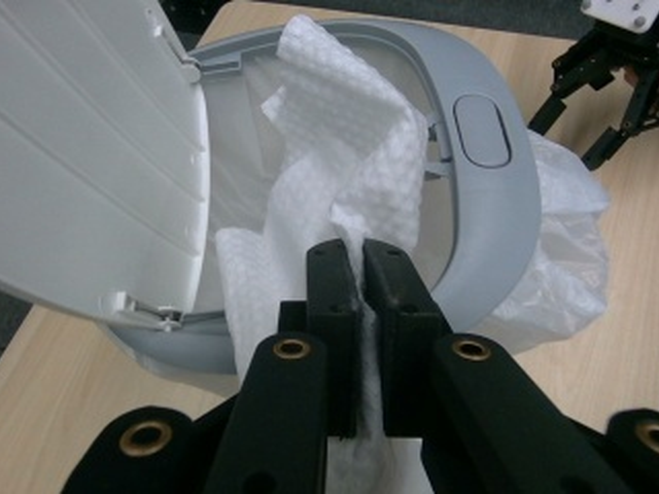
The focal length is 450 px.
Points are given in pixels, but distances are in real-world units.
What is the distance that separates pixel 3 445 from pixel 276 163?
394 millimetres

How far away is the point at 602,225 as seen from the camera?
0.436 m

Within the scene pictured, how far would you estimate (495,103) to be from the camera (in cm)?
21.0

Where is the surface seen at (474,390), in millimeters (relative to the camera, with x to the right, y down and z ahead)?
(20, 20, 63)

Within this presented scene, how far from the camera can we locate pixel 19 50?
138mm

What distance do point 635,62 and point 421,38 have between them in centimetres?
25.2

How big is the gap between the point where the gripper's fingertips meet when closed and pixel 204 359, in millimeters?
91

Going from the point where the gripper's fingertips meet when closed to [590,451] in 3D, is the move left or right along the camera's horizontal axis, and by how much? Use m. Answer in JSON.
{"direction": "right", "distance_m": 0.024}

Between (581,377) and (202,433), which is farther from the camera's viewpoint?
(581,377)

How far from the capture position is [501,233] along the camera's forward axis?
0.182 metres

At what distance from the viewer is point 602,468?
0.049 meters

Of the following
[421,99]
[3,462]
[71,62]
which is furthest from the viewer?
[3,462]

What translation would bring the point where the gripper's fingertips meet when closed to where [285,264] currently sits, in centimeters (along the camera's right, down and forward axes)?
(-2.1, -0.1, 4.1)

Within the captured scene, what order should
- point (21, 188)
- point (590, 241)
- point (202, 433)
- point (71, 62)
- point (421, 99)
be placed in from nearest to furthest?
point (202, 433) → point (21, 188) → point (71, 62) → point (590, 241) → point (421, 99)

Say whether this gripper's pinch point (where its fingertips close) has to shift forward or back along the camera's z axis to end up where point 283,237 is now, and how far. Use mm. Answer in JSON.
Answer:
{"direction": "forward", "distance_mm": 47}

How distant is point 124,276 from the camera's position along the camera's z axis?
0.547 ft

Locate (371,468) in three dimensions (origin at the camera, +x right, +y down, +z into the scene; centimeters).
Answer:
(0.8, 4.4, 8.9)

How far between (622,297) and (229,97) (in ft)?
1.229

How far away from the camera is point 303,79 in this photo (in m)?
0.139

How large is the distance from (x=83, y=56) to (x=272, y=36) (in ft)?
0.372

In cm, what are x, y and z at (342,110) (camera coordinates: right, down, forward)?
(0.4, -4.2, 13.7)

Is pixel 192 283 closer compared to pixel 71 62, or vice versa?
pixel 71 62

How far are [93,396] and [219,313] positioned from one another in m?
0.330

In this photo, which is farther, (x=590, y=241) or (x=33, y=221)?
(x=590, y=241)

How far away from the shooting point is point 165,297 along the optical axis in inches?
7.44

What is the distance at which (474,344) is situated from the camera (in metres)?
0.074

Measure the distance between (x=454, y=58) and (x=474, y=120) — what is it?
0.041 m
